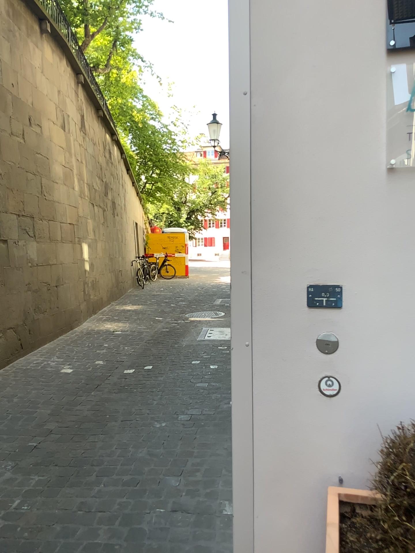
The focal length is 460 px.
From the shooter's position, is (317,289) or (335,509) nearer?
(335,509)

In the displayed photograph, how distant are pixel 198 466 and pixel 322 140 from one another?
1.93m

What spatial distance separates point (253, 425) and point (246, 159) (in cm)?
90

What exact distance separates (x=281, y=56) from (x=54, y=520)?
224 cm

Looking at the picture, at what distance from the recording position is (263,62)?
150 cm

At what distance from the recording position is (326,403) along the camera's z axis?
1.50m

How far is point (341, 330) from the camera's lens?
4.84ft

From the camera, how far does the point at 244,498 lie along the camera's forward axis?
1587 millimetres

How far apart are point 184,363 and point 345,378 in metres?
3.46

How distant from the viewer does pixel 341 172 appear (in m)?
1.45

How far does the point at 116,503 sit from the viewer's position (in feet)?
7.53

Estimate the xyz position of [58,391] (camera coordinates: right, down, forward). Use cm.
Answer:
(-132, 102, 403)

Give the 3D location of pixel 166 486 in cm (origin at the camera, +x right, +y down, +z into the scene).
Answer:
(-22, 111, 242)

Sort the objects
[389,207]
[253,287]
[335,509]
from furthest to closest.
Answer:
[253,287] → [389,207] → [335,509]

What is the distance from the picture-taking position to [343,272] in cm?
146

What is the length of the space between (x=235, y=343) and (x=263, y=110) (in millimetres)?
782

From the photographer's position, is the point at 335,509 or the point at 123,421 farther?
the point at 123,421

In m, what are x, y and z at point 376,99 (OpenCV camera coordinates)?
(0.51, -0.54, 1.40)

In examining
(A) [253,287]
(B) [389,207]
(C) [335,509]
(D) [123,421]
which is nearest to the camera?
(C) [335,509]

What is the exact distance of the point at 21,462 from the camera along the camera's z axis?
2.78 metres

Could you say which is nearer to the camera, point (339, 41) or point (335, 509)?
point (335, 509)

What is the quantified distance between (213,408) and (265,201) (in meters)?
2.33

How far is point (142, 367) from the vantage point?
15.4 ft
